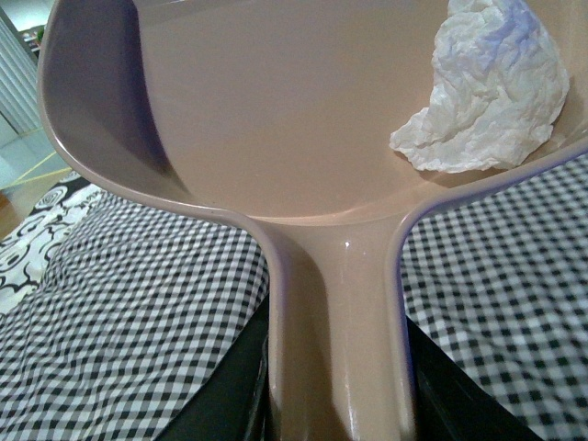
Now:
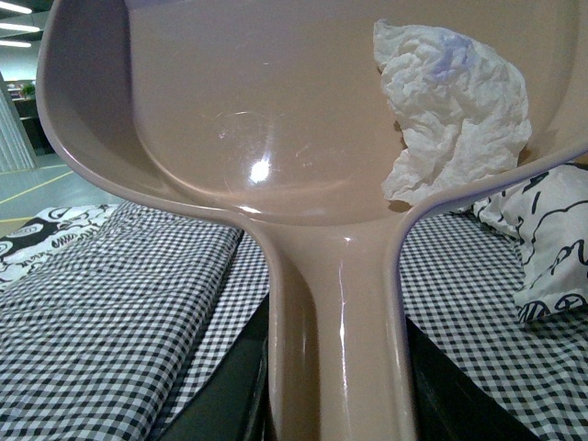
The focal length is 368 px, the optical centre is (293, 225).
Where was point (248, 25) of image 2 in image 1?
out of view
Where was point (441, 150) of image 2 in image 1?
moved
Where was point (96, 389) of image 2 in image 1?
[183, 322]
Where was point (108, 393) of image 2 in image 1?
[197, 326]
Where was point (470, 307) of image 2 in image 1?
out of view
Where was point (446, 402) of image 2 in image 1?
on the gripper
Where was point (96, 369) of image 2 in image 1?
[178, 302]
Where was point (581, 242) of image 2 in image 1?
out of view
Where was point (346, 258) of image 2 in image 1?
moved
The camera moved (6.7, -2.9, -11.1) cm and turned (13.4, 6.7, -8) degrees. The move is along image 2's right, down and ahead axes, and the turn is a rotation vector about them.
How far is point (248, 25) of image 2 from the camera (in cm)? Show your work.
In image 1: out of view, so can't triangulate
Estimated depth: about 18.1 cm
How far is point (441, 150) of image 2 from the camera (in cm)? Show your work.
In image 1: it moved, so can't triangulate
Estimated depth: about 13.1 cm
